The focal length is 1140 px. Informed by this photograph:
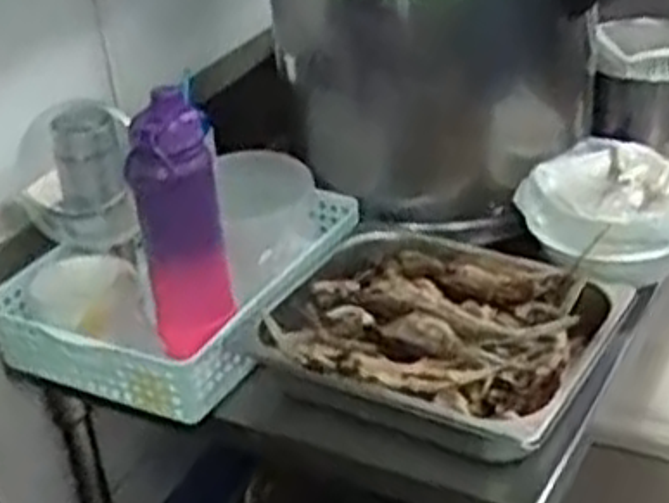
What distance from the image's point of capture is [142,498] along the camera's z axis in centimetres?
147.4

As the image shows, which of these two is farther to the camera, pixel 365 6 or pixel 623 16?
pixel 623 16

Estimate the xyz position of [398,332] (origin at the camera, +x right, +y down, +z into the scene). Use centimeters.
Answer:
(5.9, 7.5, 106.0)

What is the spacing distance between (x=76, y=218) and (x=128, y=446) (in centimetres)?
37.9

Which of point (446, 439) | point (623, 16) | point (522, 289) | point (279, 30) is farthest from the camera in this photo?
point (623, 16)

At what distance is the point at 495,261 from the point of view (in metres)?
1.21

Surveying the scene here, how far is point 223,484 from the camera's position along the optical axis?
5.188 ft

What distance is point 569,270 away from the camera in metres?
1.18

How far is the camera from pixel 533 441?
959mm

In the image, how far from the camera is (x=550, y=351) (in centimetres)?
110.6

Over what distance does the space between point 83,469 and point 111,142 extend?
408mm

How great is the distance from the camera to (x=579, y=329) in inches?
44.18

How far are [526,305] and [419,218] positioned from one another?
211 millimetres

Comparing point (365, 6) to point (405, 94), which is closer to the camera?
point (365, 6)

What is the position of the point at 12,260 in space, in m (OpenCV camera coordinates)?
(-0.339, 0.009, 1.229)

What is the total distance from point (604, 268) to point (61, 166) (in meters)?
0.57

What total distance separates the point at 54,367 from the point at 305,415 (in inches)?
10.58

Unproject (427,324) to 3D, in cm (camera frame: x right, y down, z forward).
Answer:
(8.9, 6.9, 108.3)

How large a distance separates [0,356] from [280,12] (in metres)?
0.47

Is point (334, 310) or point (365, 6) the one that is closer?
point (334, 310)

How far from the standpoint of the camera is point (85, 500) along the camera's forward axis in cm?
135.6

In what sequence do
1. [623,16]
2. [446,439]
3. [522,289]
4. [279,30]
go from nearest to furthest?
1. [446,439]
2. [522,289]
3. [279,30]
4. [623,16]

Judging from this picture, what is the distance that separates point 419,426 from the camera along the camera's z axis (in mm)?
1018
